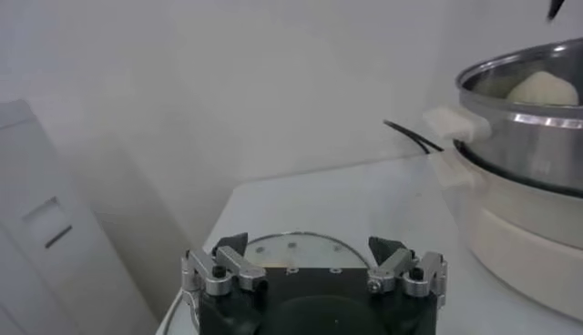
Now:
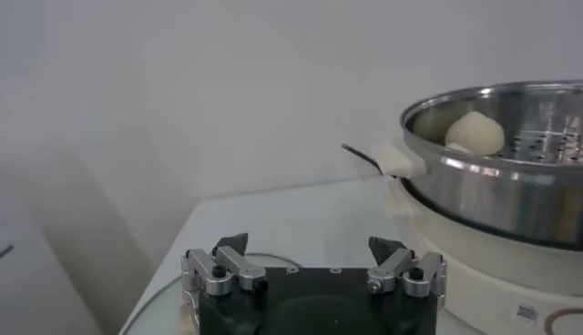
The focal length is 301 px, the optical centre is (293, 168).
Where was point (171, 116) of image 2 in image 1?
[210, 100]
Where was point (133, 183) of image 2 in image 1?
[175, 167]
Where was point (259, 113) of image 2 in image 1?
[296, 92]
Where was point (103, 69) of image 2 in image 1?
[145, 55]
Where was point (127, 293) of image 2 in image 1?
[171, 275]
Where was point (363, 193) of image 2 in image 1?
[407, 172]
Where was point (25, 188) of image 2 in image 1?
[79, 174]
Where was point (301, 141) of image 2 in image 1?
[341, 120]
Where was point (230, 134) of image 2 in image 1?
[267, 115]
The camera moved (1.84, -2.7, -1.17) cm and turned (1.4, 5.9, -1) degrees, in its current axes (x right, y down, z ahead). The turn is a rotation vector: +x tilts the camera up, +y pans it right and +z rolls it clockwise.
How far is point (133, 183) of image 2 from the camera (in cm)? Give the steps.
Match in image 1: (175, 167)
Lens distortion: small
With the camera's turn undone = (175, 167) rotated by (-1.4, -5.9, 1) degrees = (138, 172)
Parallax in y = 172 - 183 = -11 px
Pixels from centre = 172 - 168 = 4 px
Depth = (focal length * move down - pixels from centre * move ahead) / parallax = (301 * (-2.7) - 4 * (-1.17)) / (-11) = (-812.7 - (-4.68)) / (-11) = -808.02 / (-11) = 73.5 cm
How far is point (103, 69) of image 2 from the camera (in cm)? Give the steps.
Match in image 1: (145, 55)
Lens distortion: small
With the camera's turn undone = (145, 55) rotated by (-1.4, -5.9, 1) degrees = (108, 54)
Parallax in y = 54 - 69 = -15 px
Pixels from centre = 54 - 168 = -114 px
Depth = (focal length * move down - pixels from centre * move ahead) / parallax = (301 * (-2.7) - (-114) * (-1.17)) / (-15) = (-812.7 - 133.38) / (-15) = -946.08 / (-15) = 63.1 cm
